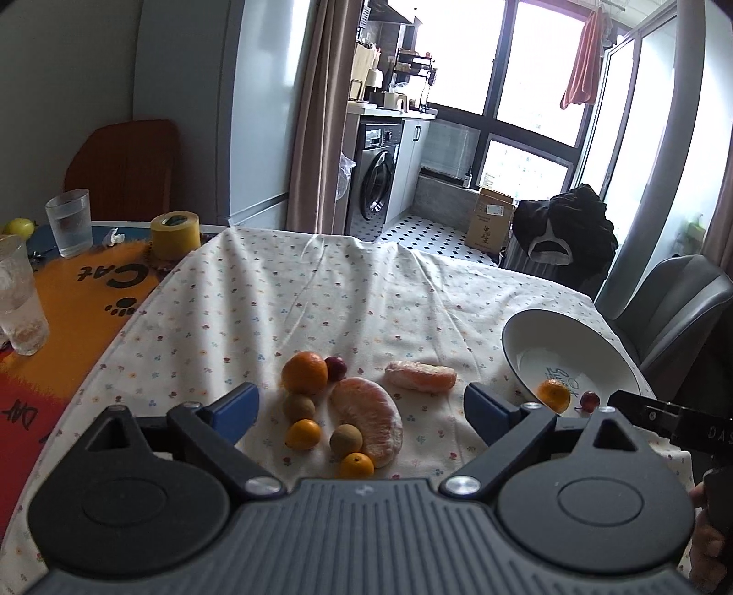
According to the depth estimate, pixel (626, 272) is 108.3 centimeters from the camera.
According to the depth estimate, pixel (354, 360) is 34.8 centimeters from the camera.
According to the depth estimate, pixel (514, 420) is 9.7 centimeters from the camera.
